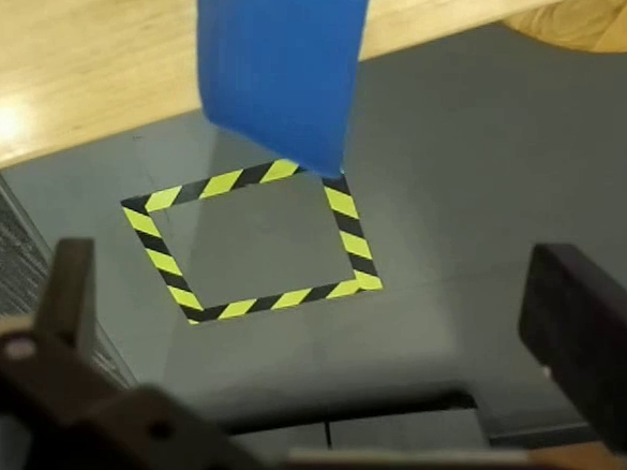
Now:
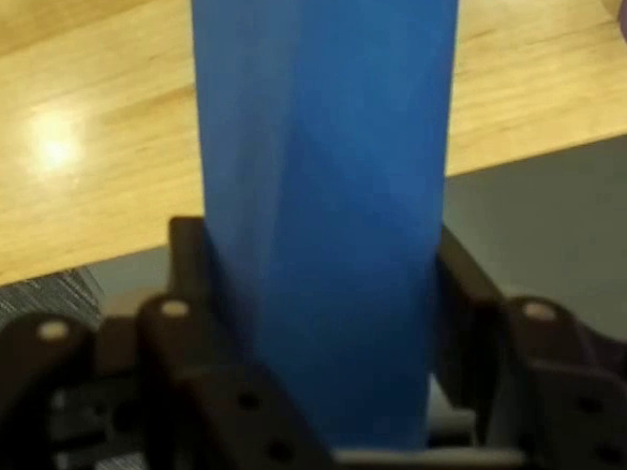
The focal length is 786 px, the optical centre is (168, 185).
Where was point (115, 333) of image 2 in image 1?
on the gripper
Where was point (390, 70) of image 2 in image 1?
out of view
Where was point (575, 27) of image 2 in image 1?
out of view
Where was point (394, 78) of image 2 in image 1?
out of view
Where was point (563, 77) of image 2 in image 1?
out of view
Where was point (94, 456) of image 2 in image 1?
on the gripper
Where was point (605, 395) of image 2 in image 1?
on the gripper
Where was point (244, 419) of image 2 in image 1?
on the gripper
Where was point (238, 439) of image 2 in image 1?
on the gripper
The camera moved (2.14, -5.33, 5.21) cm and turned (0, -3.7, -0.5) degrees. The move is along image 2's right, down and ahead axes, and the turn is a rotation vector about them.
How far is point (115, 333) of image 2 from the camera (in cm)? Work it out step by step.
Match in image 1: it moves with the camera, so can't triangulate
Depth by eye ≈ 12.7 cm
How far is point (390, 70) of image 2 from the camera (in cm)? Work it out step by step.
Match in image 1: out of view, so can't triangulate
Depth by eye ≈ 14.1 cm
